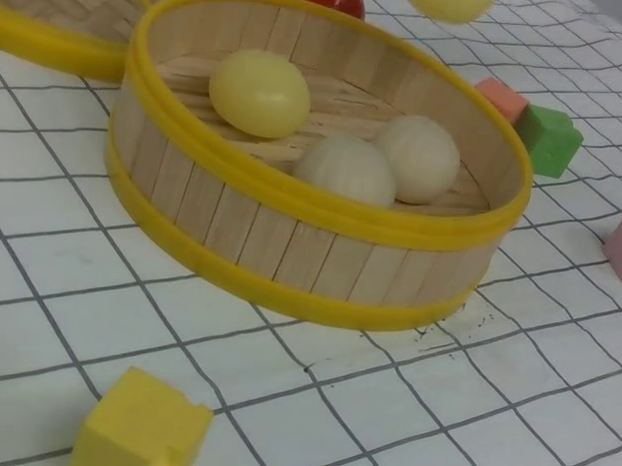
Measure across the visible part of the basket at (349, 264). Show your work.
Physical size ~ 19.5 cm
Edge pixels: (125, 76), (494, 250)
Size in the image = sqrt((494 - 125)**2 + (250 - 76)**2) = 408 px
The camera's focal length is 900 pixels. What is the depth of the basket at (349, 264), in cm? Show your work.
Distance = focal length * physical size / size in the image = 900 * 19.5 / 408 = 43.0 cm
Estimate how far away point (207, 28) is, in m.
0.508
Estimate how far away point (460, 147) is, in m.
0.537
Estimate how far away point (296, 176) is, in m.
0.427
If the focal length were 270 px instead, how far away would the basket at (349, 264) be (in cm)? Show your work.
Distance = focal length * physical size / size in the image = 270 * 19.5 / 408 = 12.9 cm
